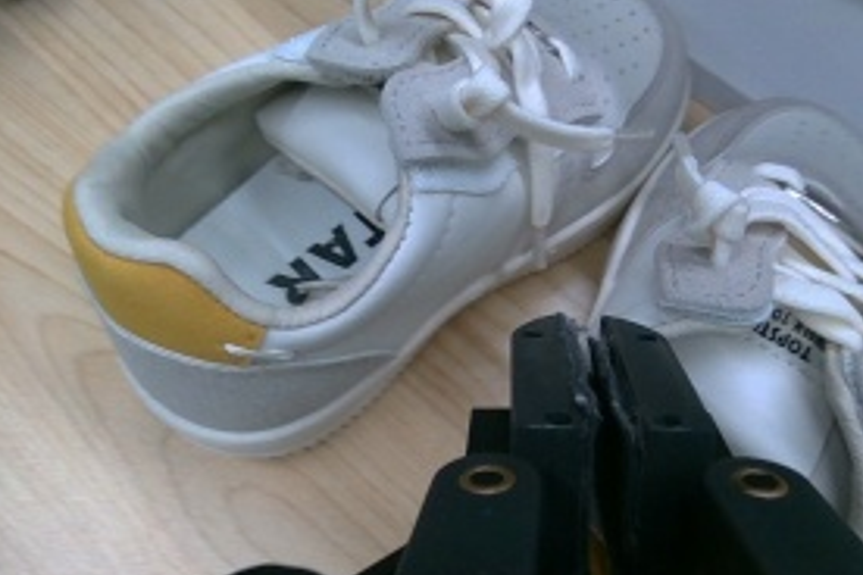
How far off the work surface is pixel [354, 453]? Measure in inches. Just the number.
0.0
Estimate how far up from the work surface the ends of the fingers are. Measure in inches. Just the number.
2.4
